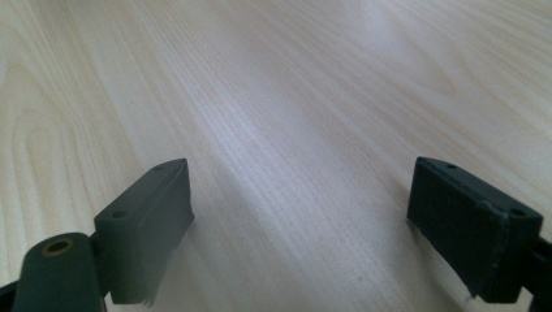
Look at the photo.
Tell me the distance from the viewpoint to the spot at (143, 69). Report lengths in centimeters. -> Looks like 14.3 centimeters.
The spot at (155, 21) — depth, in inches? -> The camera is 6.4 inches from the spot at (155, 21).
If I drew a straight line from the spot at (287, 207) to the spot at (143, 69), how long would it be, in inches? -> approx 4.0 inches
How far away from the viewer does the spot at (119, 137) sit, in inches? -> Roughly 4.9 inches.
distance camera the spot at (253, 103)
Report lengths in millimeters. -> 130 millimeters, roughly.
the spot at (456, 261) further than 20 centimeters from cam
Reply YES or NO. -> NO
